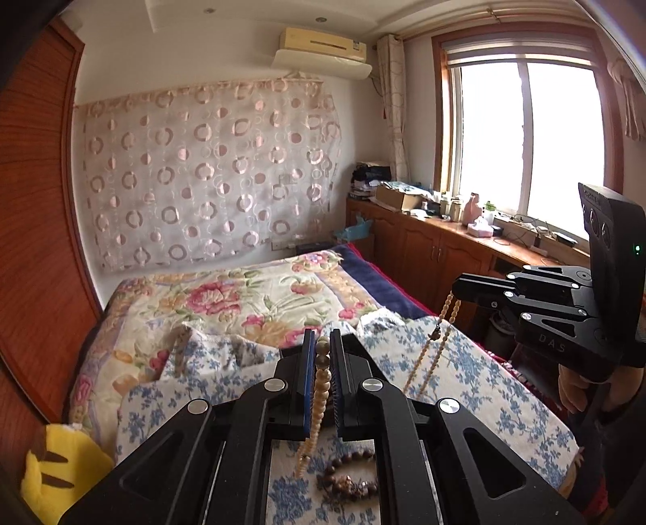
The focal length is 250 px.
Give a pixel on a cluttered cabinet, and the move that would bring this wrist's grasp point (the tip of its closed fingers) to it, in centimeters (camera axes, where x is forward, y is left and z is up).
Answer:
(444, 250), offset (132.4, -78.0, 19.1)

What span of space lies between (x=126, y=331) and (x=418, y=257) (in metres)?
1.771

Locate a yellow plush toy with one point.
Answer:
(52,472)

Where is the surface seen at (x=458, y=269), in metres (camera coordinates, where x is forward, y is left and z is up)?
(1.375, -0.842, 0.031)

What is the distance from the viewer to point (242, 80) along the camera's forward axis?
57.87 inches

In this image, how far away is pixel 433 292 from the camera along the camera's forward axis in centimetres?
160.2

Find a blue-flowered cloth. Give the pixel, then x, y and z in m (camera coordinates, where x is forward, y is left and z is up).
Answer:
(464, 375), at (0.374, -0.259, -0.184)

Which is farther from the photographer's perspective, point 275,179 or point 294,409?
point 275,179

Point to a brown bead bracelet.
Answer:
(346, 480)

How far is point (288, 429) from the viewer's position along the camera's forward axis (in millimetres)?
66

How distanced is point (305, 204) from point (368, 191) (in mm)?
579

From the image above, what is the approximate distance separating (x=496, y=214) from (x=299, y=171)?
5.317 feet

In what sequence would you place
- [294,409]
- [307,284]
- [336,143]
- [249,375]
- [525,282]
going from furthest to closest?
[336,143]
[307,284]
[249,375]
[525,282]
[294,409]

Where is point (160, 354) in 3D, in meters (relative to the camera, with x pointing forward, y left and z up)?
(0.732, 0.591, -0.290)

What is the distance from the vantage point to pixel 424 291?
66.22 inches

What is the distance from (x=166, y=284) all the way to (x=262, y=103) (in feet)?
5.111

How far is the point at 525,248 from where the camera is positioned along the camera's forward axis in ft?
3.789

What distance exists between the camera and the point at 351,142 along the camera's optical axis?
2107 mm

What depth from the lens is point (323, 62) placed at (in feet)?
5.006

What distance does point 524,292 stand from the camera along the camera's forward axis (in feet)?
0.514

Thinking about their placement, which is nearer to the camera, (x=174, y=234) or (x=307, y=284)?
(x=307, y=284)
